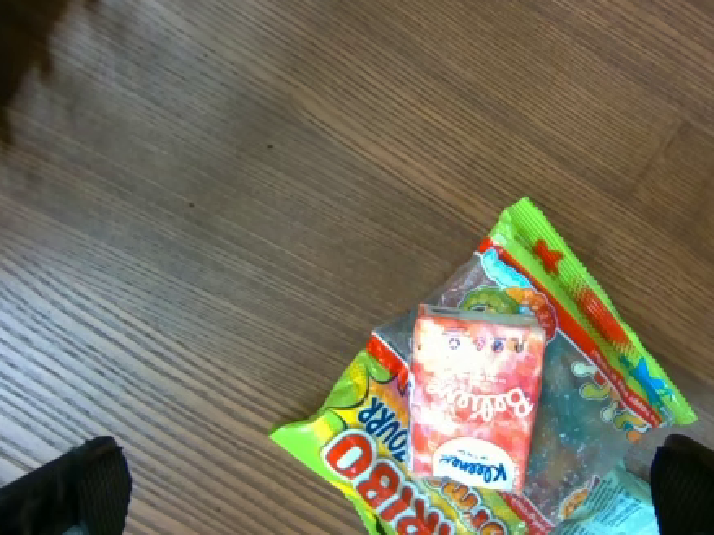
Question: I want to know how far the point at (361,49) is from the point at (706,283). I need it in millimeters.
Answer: 208 mm

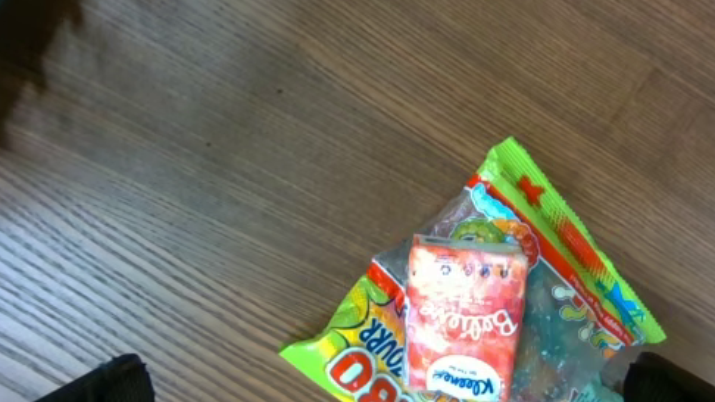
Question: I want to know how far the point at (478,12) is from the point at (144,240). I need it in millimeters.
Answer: 212 mm

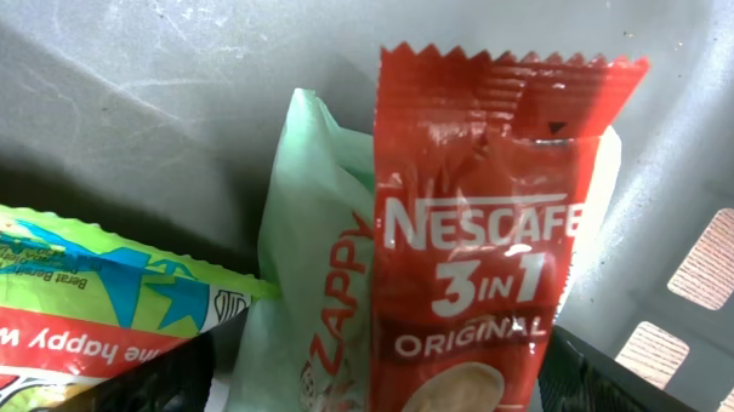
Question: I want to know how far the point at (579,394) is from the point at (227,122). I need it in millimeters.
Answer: 92 mm

